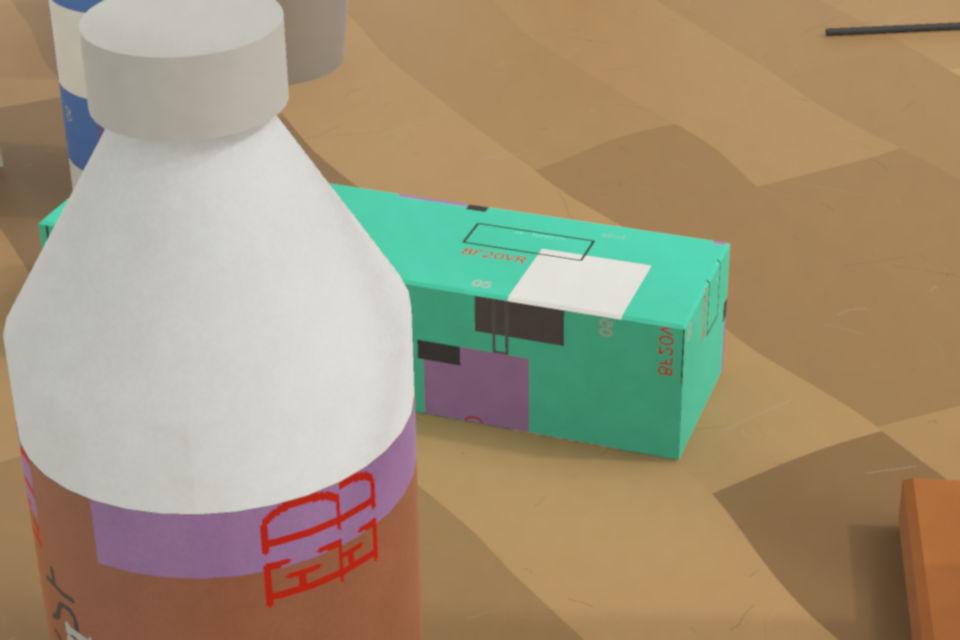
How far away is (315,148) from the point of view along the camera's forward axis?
2.103 feet

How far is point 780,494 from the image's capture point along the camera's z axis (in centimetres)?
46.9

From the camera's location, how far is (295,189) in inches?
11.70

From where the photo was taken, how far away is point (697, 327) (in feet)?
1.562

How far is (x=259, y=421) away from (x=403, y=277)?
19.6cm

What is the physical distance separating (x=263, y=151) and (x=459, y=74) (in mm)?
405

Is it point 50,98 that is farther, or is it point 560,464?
point 50,98

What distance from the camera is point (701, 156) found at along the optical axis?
0.632 metres

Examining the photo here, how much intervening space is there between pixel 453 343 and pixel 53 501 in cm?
19.1

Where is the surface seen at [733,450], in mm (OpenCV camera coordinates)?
(62, 32, 485)

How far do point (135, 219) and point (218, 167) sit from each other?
0.047ft

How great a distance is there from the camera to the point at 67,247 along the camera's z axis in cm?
29.7

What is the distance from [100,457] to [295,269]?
0.040 metres

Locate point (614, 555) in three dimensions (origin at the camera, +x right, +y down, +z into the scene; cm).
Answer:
(3.1, 5.4, 44.9)

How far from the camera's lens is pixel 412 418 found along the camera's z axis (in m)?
0.322

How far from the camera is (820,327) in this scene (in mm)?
537

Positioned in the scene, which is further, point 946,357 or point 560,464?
point 946,357

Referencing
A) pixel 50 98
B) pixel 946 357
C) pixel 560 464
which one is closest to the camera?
pixel 560 464

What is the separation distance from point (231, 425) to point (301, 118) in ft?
1.255

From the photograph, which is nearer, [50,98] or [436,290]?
[436,290]

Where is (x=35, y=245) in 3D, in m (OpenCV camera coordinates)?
(-0.132, -0.022, 0.584)

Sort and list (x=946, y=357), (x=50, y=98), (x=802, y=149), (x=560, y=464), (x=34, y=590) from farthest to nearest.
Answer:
(x=50, y=98), (x=802, y=149), (x=946, y=357), (x=560, y=464), (x=34, y=590)

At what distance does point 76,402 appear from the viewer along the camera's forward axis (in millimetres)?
292
